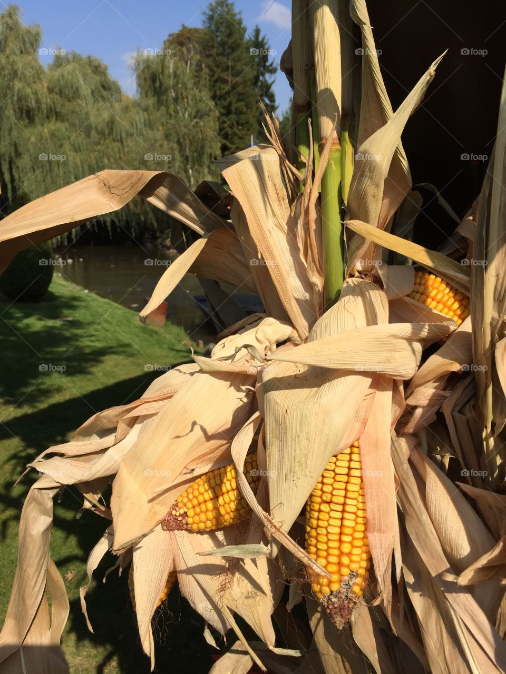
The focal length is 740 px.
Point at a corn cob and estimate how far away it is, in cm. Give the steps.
Pixel: (339, 534)
Opposite edges: (338, 625), (341, 452)
Size in pixels = √((341 - 338)² + (625 - 452)²) = 173 px
Actual size ≈ 13.0 cm
Distance = focal length × actual size / size in pixels = 740 × 13.0 / 173 = 55.6 cm
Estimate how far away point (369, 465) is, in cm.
55.3
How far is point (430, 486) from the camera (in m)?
0.559
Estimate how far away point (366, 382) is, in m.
0.554
